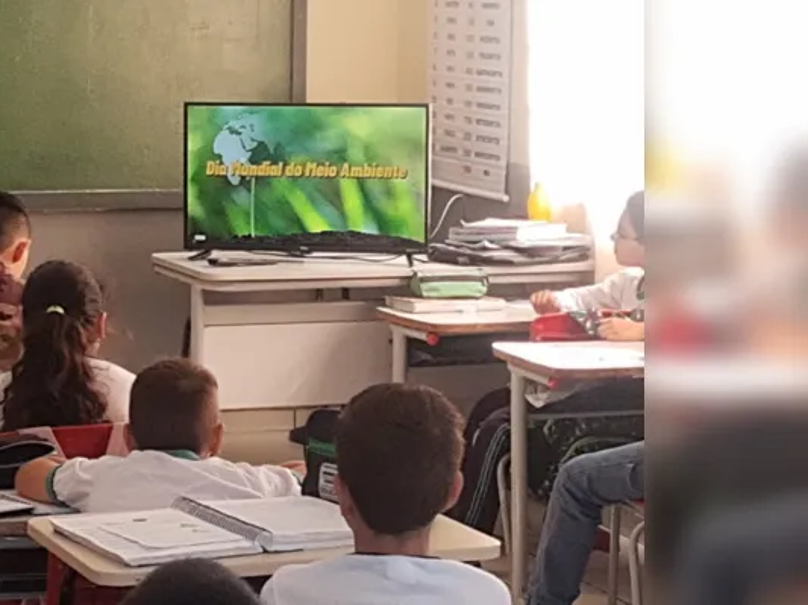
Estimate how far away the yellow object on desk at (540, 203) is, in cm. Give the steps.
Opposite edges: (539, 181), (539, 220)
Physical span ≈ 12.6 cm
Span in pixels = 220 - 181 = 39 px
Focal length ≈ 1640 px
Depth = focal length × physical span / span in pixels = 1640 × 12.6 / 39 = 529.8 cm
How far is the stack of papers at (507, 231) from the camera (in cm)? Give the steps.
Opposite edges: (448, 231), (566, 227)
Physical span ≈ 37.2 cm
Span in pixels = √((566 - 448)² + (231 - 227)²) = 118 px
Depth = focal length × physical span / span in pixels = 1640 × 37.2 / 118 = 517.0 cm
